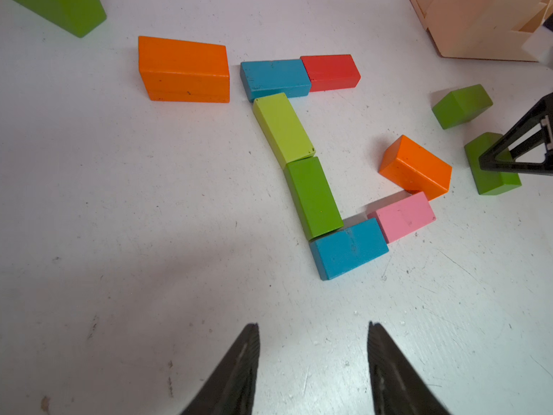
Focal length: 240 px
width of the top blue block at pixel column 268, row 78: 3.2 centimeters.
closer to viewer the dark green block at pixel column 494, row 182 vs the top blue block at pixel column 268, row 78: The top blue block.
the top blue block at pixel column 268, row 78 longest dimension: 6.1 centimeters.
the bottom blue block at pixel column 351, row 246 depth from viewpoint: 18.8 centimeters.
